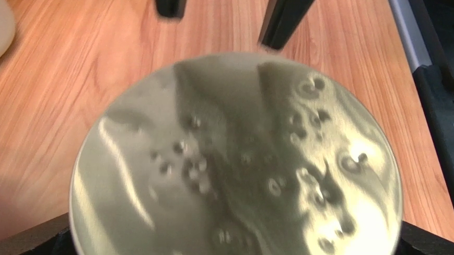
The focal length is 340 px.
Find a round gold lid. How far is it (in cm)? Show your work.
Pixel: (236, 198)
Opposite edges: (70, 195), (402, 195)
Size in the image = 402 - 70 = 332 px
Real size ~ 7.7 cm
Depth = focal length * real size / size in the image = 340 * 7.7 / 332 = 7.9 cm
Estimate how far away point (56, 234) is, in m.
0.087
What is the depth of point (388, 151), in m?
0.084
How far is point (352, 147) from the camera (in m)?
0.083
